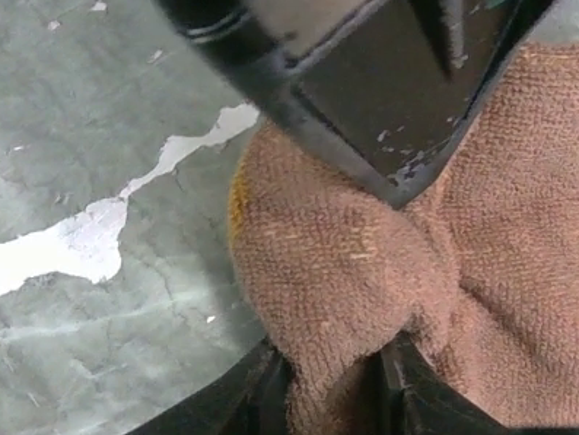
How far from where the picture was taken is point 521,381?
152 mm

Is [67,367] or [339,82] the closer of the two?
[339,82]

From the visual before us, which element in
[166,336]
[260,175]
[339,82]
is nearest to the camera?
[339,82]

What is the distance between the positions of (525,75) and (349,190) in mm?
49

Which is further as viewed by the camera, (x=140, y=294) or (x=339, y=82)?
(x=140, y=294)

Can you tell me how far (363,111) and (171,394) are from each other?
0.292ft

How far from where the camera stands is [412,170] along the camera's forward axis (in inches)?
4.60

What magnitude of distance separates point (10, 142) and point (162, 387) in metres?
0.06

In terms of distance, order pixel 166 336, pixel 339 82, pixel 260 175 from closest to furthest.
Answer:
pixel 339 82 < pixel 260 175 < pixel 166 336

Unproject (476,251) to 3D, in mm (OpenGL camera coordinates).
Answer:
(44, -8, -146)

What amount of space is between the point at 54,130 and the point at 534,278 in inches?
4.37

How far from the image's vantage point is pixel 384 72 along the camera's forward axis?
8.6 centimetres

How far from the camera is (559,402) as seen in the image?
0.15 meters

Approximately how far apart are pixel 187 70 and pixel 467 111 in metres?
0.06

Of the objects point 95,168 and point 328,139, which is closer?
point 328,139

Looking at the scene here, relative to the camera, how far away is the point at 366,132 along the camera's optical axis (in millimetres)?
95

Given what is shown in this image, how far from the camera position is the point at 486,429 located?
0.264ft

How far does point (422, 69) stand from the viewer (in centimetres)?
9.3

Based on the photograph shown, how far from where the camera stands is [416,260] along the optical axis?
0.13 meters

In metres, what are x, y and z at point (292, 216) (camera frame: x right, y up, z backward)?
(0.001, 0.000, -0.123)

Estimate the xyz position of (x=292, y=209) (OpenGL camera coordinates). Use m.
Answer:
(0.001, 0.001, -0.124)

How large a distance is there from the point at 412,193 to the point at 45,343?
8.4 centimetres

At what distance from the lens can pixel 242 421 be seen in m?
0.09
